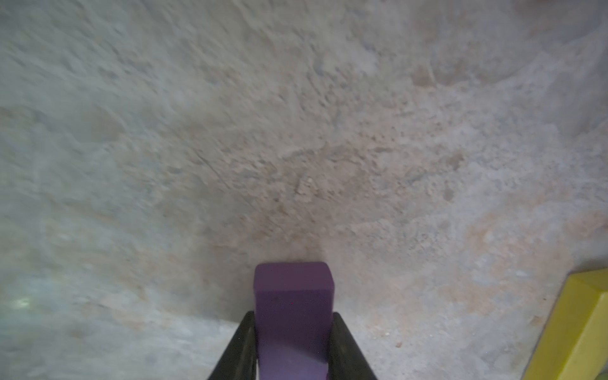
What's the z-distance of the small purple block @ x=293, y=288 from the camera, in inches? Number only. 2.8
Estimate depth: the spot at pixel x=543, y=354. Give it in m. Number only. 0.126
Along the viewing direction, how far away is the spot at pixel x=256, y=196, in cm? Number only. 7.5
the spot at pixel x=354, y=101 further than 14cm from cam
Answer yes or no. No
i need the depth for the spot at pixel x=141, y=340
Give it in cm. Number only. 8.9
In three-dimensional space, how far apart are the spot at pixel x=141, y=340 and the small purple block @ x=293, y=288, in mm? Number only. 71
